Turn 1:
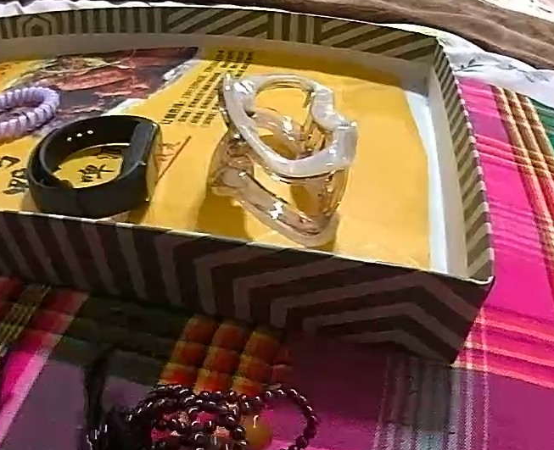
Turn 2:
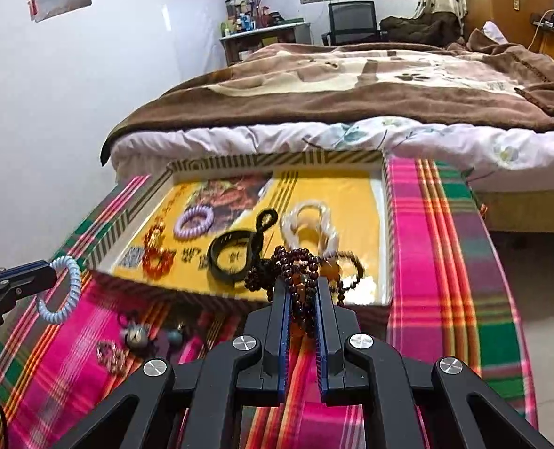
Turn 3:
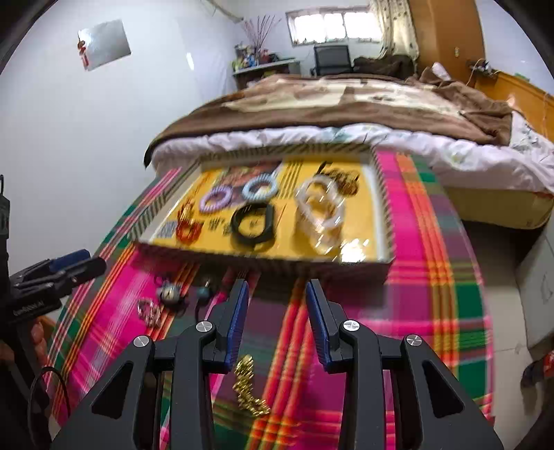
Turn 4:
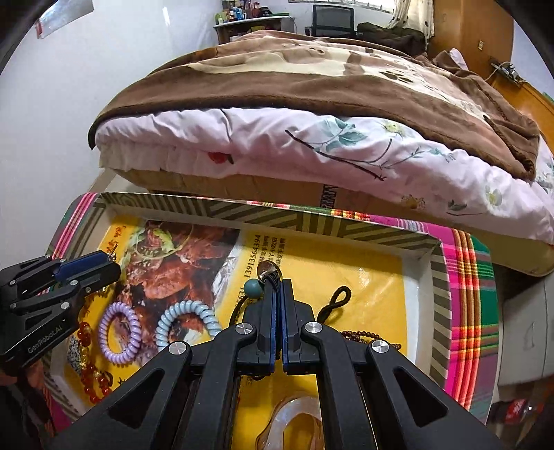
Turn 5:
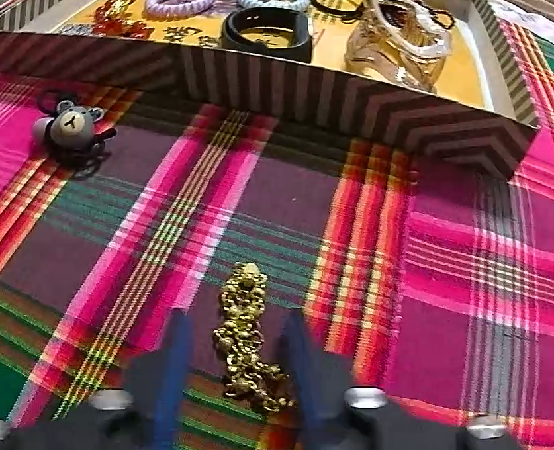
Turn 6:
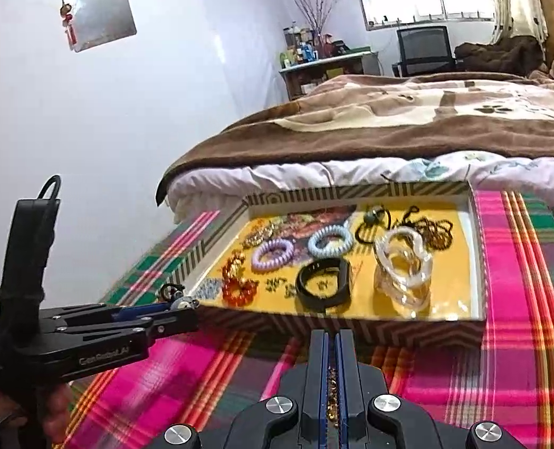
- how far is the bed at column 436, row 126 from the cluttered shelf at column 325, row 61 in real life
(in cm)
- About 192.2 centimetres.
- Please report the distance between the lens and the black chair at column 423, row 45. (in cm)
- About 218.5 centimetres.
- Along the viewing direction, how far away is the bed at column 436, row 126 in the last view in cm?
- About 79.9 centimetres.
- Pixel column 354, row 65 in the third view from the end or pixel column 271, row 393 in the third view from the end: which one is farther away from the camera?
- Pixel column 354, row 65 in the third view from the end.
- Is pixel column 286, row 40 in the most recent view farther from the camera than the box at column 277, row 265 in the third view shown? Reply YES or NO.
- YES.
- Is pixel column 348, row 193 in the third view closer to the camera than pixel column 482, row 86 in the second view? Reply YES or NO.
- YES.
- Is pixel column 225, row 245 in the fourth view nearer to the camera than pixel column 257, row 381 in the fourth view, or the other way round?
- Pixel column 257, row 381 in the fourth view.
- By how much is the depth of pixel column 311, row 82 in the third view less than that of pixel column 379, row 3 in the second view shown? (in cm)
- 75.3 centimetres.
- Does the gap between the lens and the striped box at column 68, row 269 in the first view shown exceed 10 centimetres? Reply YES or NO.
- YES.
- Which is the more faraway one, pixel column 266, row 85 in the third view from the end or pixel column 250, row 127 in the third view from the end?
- Pixel column 266, row 85 in the third view from the end.
